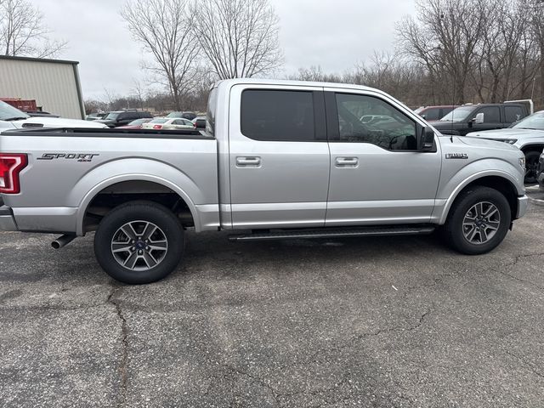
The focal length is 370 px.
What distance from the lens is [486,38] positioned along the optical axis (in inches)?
1022

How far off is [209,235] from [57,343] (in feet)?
8.86

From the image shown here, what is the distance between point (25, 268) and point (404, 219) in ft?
14.0

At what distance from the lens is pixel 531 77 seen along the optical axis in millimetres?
26875

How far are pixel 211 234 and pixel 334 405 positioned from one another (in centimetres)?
351

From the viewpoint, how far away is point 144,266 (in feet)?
12.2

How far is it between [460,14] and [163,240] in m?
30.0

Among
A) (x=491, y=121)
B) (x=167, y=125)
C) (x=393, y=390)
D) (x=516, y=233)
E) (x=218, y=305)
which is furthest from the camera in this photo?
(x=167, y=125)

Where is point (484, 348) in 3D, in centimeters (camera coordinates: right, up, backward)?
(156, -107, -273)

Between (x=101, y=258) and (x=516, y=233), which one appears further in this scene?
(x=516, y=233)

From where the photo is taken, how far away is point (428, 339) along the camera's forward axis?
2.84 metres

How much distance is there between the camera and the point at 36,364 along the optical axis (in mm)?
2527

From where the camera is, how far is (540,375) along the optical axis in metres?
2.46

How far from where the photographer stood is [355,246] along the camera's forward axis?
4.85 meters

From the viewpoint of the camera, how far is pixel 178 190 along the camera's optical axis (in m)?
3.53

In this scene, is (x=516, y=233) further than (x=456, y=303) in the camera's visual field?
Yes

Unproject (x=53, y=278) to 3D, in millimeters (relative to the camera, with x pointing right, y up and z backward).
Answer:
(-2272, -775, -3869)

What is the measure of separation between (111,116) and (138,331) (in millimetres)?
26768

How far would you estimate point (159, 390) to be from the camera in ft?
7.55

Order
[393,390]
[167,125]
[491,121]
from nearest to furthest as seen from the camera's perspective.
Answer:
1. [393,390]
2. [491,121]
3. [167,125]

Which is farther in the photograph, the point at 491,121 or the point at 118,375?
the point at 491,121

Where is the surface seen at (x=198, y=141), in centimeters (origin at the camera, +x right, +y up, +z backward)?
(-70, 60, -356)

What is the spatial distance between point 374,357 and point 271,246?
2380 millimetres
